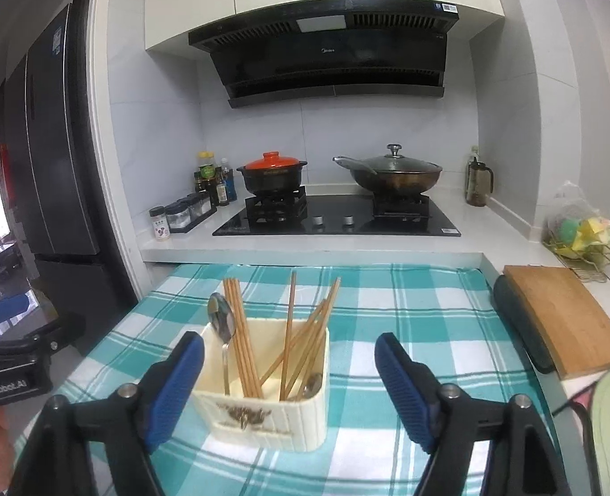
From where the picture was taken, point (273, 385) is about 0.376 m away.
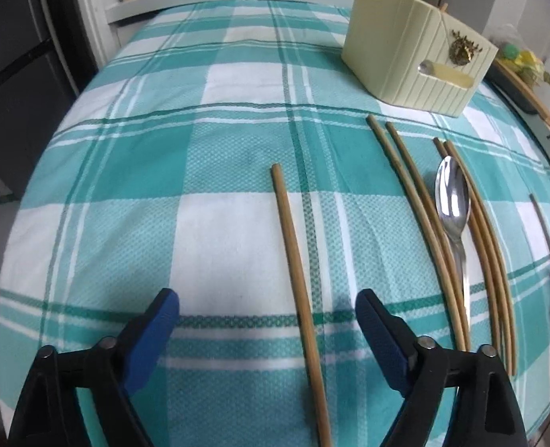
From where the picture was taken, point (274, 220) is about 0.146 m away.
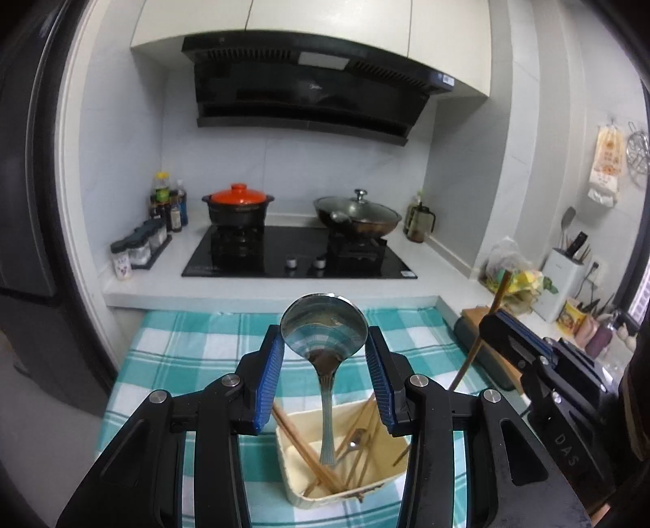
From where the picture was taken, point (273, 439) is about 0.353 m away.
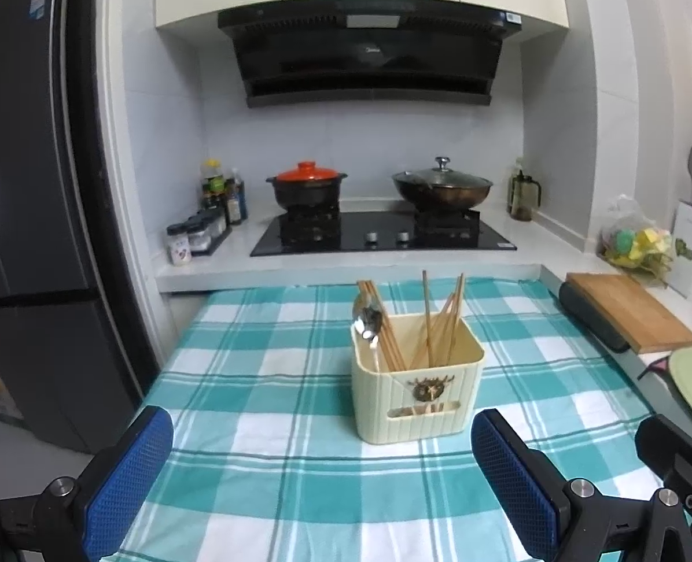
From where the picture was taken, point (398, 150) is about 1.295 m away.
